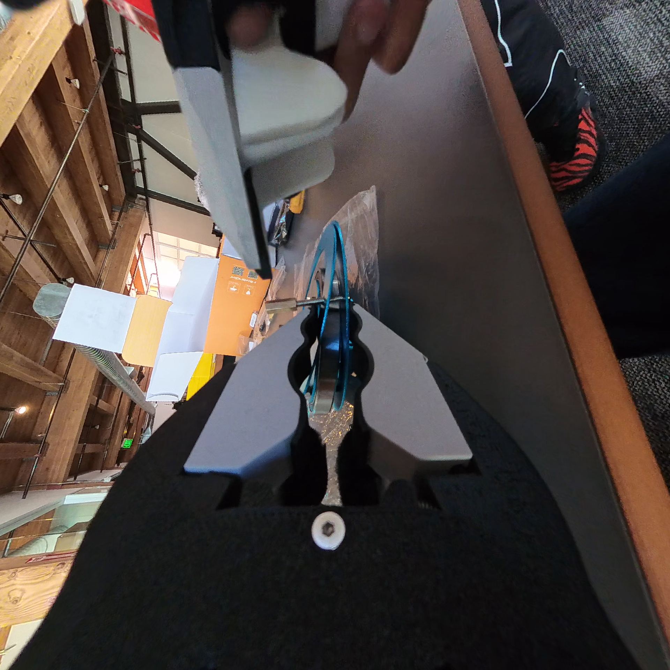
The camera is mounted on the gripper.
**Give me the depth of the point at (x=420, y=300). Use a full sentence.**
In camera coordinates, the point at (x=420, y=300) has a depth of 147 millimeters.

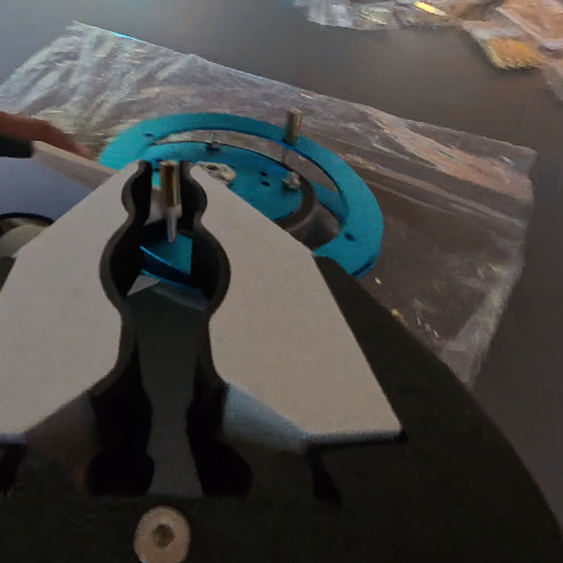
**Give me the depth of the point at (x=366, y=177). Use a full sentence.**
In camera coordinates, the point at (x=366, y=177) has a depth of 266 millimeters.

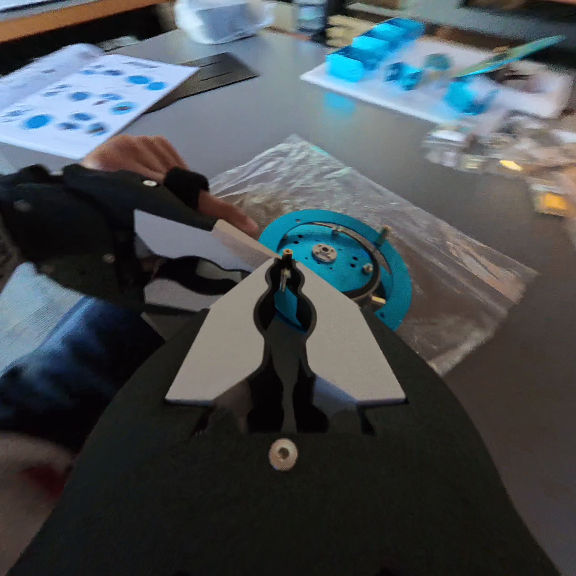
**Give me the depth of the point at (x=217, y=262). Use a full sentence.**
In camera coordinates, the point at (x=217, y=262) has a depth of 148 millimeters.

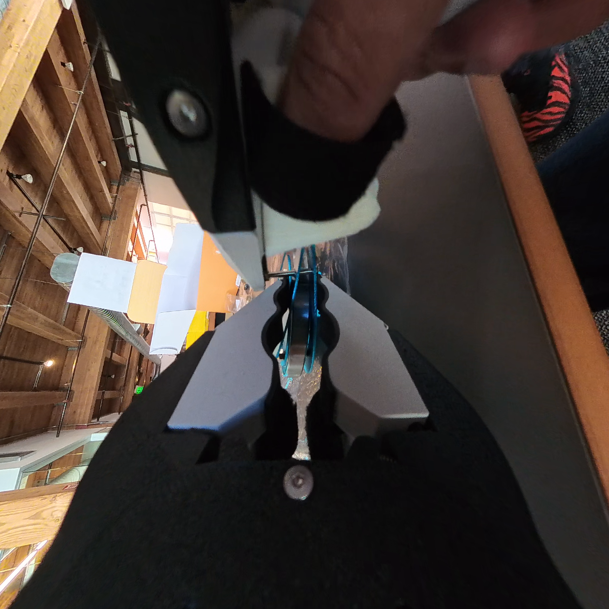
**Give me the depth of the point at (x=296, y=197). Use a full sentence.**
In camera coordinates, the point at (x=296, y=197) has a depth of 62 millimeters.

